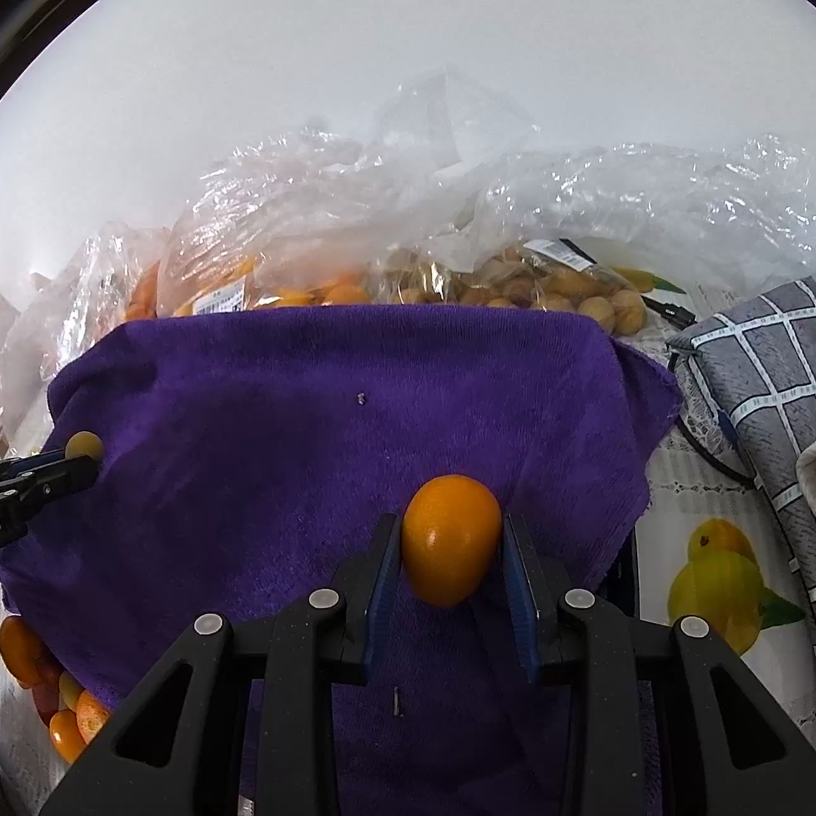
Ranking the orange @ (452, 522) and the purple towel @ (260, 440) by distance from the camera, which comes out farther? The purple towel
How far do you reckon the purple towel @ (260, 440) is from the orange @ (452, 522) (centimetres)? 12 centimetres
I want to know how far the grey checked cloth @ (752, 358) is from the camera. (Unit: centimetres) 14 centimetres
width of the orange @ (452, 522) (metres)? 0.03 metres
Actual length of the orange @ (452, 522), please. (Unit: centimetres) 4 centimetres
